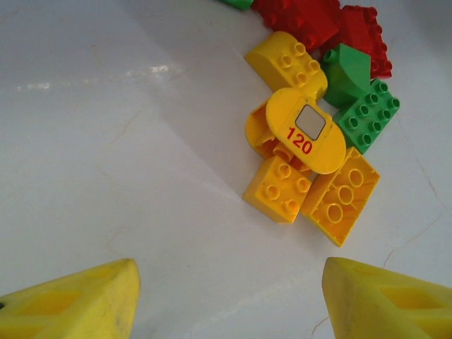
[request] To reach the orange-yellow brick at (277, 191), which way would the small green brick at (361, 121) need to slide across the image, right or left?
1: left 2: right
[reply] 1
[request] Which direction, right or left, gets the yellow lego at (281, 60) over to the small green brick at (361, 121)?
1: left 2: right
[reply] 2
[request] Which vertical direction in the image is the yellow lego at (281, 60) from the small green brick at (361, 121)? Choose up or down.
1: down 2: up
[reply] 2
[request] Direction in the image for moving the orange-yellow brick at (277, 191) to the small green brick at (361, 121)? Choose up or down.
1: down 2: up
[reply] 2
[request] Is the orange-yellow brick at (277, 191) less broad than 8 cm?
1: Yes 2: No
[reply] 1
